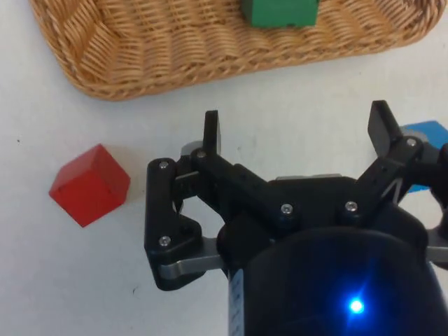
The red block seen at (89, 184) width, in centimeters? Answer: ~6.7 centimeters
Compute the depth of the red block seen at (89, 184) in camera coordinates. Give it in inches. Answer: ~15.2 inches
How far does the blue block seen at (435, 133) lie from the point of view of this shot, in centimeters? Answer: ~41.4 centimeters
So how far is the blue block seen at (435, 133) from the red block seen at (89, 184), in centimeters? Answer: ~33.0 centimeters
